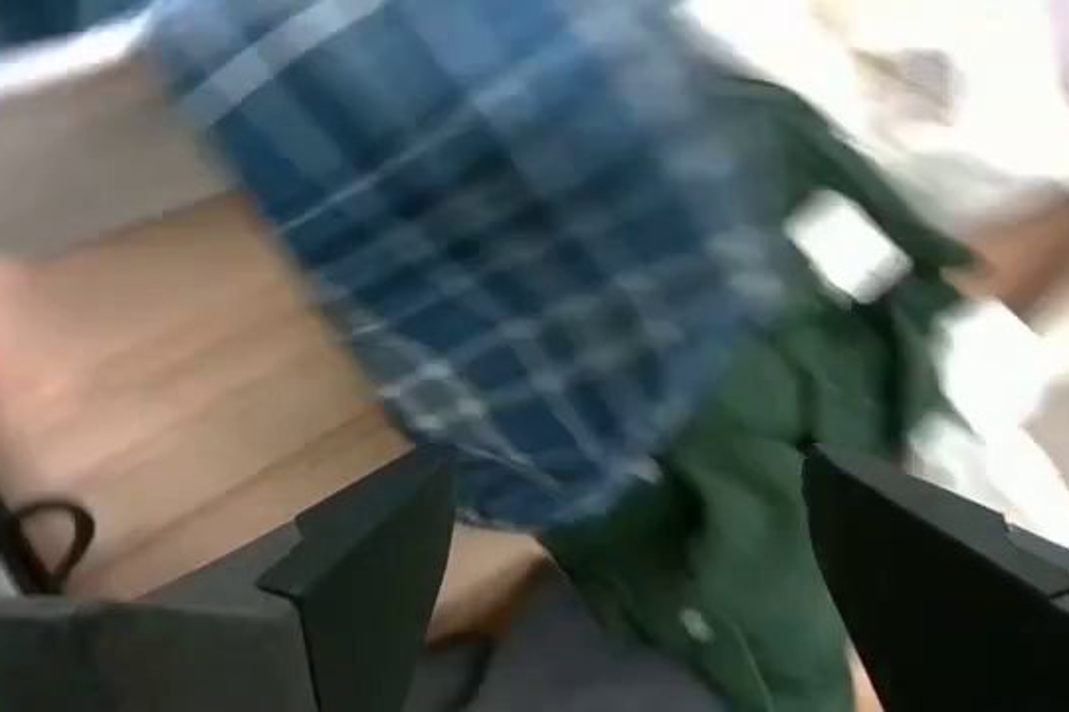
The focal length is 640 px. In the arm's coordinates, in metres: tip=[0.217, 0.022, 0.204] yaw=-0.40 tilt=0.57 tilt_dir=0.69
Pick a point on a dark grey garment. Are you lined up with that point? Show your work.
Dark grey garment: at (563, 669)
Going straight down, the gripper lands at: (467, 464)
Error right in the image ~ 0.045 m
Error up in the image ~ -0.101 m
Image right, in the arm's axes = (cos(yaw), sin(yaw)) = (cos(-0.40), sin(-0.40)) = (0.921, -0.389)
Image up, in the arm's axes = (-sin(yaw), cos(yaw)) = (0.389, 0.921)
Move = error right * image right + error up * image up = 0.045 * (0.921, -0.389) + (-0.101) * (0.389, 0.921) = (0.002, -0.111) m
Target = tip + move = (0.217, 0.022) + (0.002, -0.111) = (0.219, -0.089) m
Distance to move = sqrt(0.002**2 + (-0.111)**2) = 0.111 m
Lined up (within 0.02 m)? 0.111 >= 0.02, so no
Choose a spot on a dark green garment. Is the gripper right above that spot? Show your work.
Dark green garment: at (725, 550)
Going straight down, the gripper lands at: (467, 464)
Error right in the image ~ 0.101 m
Error up in the image ~ -0.038 m
Image right, in the arm's axes = (cos(yaw), sin(yaw)) = (cos(-0.40), sin(-0.40)) = (0.921, -0.389)
Image up, in the arm's axes = (-sin(yaw), cos(yaw)) = (0.389, 0.921)
Move = error right * image right + error up * image up = 0.101 * (0.921, -0.389) + (-0.038) * (0.389, 0.921) = (0.078, -0.074) m
Target = tip + move = (0.217, 0.022) + (0.078, -0.074) = (0.295, -0.052) m
Distance to move = sqrt(0.078**2 + (-0.074)**2) = 0.108 m
Lined up (within 0.02 m)? 0.108 >= 0.02, so no
